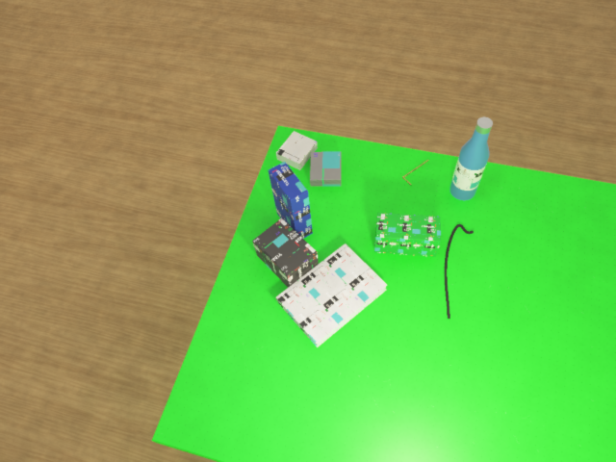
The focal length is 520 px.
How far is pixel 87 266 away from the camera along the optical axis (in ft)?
6.503

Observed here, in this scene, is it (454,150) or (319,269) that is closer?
(319,269)

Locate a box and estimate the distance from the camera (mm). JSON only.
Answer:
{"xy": [291, 199], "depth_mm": 1045}

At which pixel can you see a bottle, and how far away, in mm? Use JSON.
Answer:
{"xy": [472, 162], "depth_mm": 1100}

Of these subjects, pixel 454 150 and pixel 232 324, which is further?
pixel 454 150

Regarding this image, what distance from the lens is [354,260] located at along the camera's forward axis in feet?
3.707

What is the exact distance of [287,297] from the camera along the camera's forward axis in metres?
1.095

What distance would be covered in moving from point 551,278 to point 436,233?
26.4 centimetres

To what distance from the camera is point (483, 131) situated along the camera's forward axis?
1036 mm

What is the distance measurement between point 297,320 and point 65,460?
1.068m

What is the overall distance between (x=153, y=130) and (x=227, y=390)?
157.8 centimetres

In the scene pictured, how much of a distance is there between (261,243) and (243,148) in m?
1.187

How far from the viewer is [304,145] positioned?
4.256 feet

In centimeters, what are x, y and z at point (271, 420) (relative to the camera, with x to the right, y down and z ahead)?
(-6.9, 36.0, 99.6)

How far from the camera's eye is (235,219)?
2.046 m

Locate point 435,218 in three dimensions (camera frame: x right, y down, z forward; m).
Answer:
(0.272, -0.026, 1.116)

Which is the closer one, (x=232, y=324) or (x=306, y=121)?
(x=232, y=324)

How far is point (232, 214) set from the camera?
81.12 inches

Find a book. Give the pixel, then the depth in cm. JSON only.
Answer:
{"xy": [331, 295], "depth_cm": 109.2}

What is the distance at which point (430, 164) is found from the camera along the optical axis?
4.193 feet
